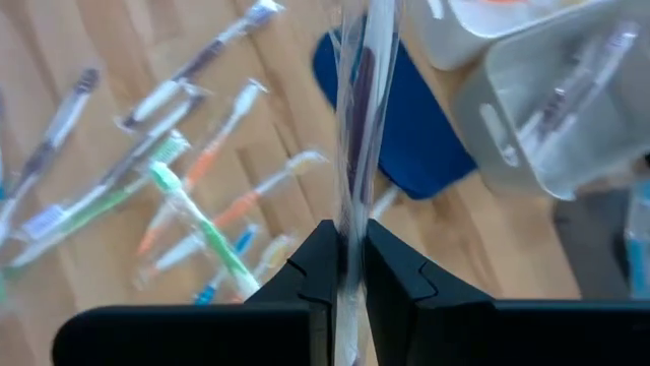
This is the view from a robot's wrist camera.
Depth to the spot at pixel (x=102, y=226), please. approx. 11.6 in
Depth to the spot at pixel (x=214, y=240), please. approx. 11.4 in
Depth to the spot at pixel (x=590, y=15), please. approx. 11.7 in
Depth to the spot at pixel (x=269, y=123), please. approx. 12.7 in
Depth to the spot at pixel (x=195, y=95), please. approx. 12.6 in
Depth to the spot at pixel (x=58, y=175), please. approx. 11.7 in
